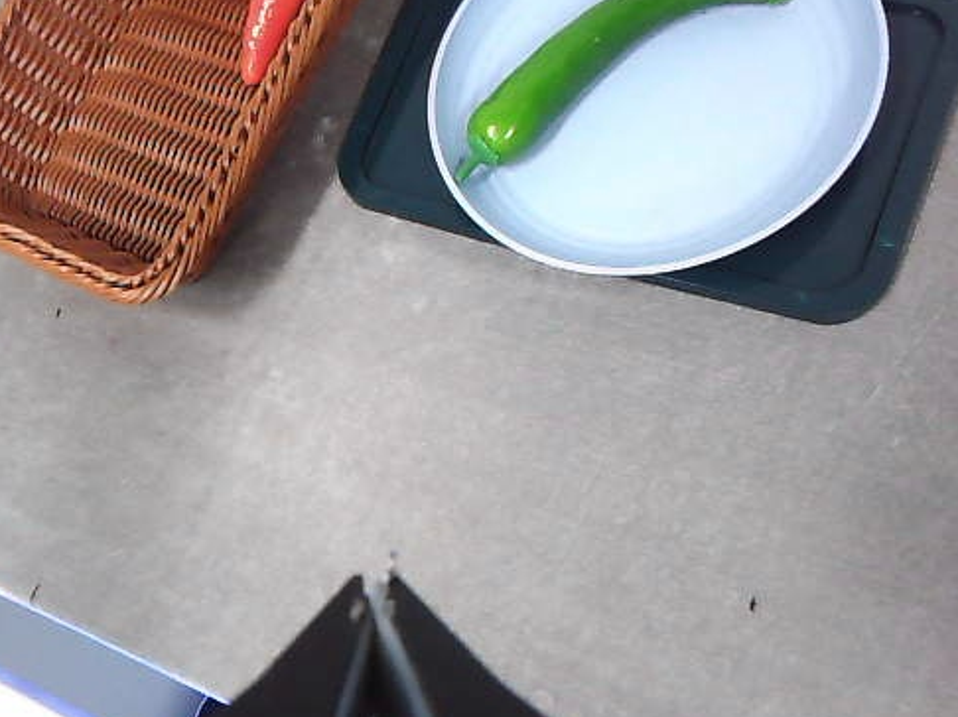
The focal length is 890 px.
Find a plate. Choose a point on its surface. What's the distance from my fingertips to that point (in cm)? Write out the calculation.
Where the fingertips would meet: at (381, 639), depth ~ 12.3 cm
Plate: at (742, 109), depth ~ 40.6 cm
Forward = object depth - fingertip depth = 40.6 - 12.3 = 28.3 cm
Right of the fingertips ~ 16.6 cm
Down from the fingertips ~ -17.4 cm
Total distance = sqrt(forward**2 + right**2 + down**2) = sqrt(28.3**2 + 16.6**2 + (-17.4)**2) = 37.1 cm
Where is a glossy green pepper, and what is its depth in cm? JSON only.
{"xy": [505, 125], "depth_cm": 41.1}
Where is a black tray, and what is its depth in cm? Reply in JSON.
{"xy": [828, 262], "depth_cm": 38.2}
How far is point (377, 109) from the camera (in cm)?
47.0
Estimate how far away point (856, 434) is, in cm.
36.6
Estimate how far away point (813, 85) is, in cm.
39.6
